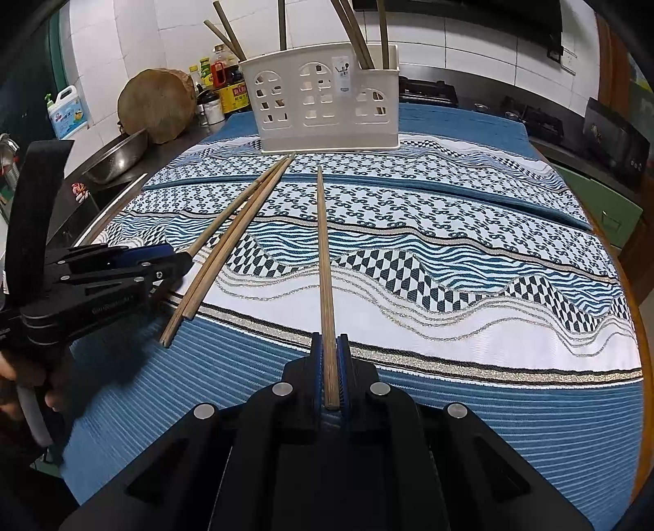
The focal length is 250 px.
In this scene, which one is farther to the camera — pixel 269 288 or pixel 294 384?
pixel 269 288

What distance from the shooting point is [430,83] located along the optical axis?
621 millimetres

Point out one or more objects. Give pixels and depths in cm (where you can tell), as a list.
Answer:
- detergent bottle [66,112]
- round wooden board [157,104]: 54.2 cm
- blue cloth [538,429]
- steel bowl [117,157]
- single chopstick [323,253]: 17.8 cm
- stove [531,119]

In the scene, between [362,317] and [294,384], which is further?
[362,317]

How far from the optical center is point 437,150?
26.6 cm

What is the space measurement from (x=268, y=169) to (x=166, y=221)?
0.14 m

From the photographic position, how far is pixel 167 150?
0.57 m

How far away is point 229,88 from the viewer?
2.051 feet

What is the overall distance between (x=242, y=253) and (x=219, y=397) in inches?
4.51

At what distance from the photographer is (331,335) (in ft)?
0.44

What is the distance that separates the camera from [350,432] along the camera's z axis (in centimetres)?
6.5

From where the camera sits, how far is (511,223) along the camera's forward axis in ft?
0.59

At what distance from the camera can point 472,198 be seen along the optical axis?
208mm

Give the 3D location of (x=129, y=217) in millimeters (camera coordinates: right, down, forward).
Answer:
(-292, -90, 283)

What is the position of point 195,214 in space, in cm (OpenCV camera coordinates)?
(-14.4, -7.0, 24.7)

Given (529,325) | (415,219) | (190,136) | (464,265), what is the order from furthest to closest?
(190,136), (415,219), (464,265), (529,325)

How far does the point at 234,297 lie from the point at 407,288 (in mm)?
116

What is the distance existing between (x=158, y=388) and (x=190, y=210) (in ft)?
0.66
